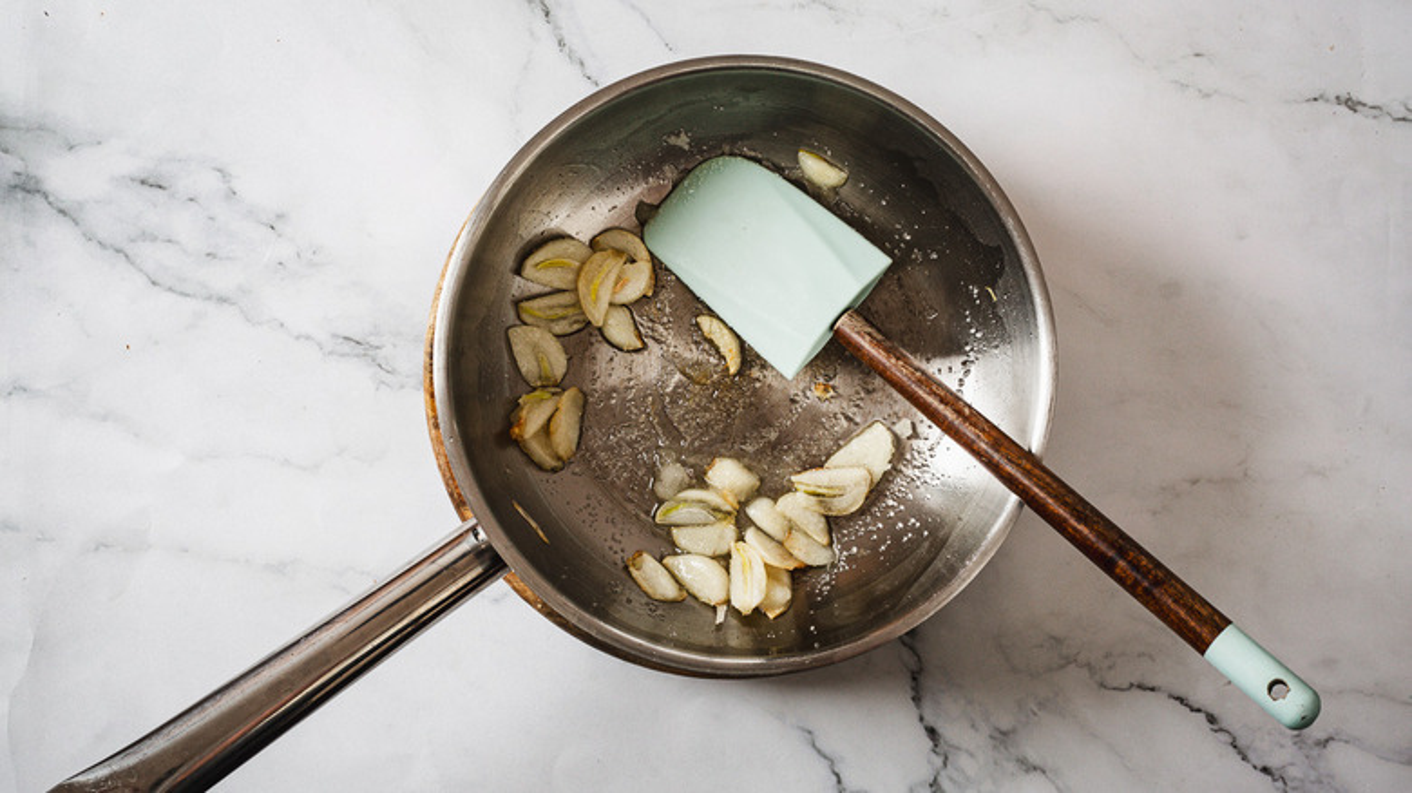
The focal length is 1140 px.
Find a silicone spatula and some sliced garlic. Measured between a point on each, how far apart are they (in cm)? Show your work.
Silicone spatula: at (822, 292), depth ≈ 42.9 cm
Sliced garlic: at (835, 487), depth ≈ 44.2 cm
Gap across the image ≈ 7.5 cm
Depth gap = 44.2 - 42.9 = 1.3 cm
Distance = √(gap across the image² + depth gap²) = √(7.5² + 1.3²) = 7.6 cm
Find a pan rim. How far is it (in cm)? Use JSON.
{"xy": [607, 630], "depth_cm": 37.7}
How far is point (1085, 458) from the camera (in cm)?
44.9
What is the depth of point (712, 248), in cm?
44.5
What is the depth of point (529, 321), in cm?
44.3
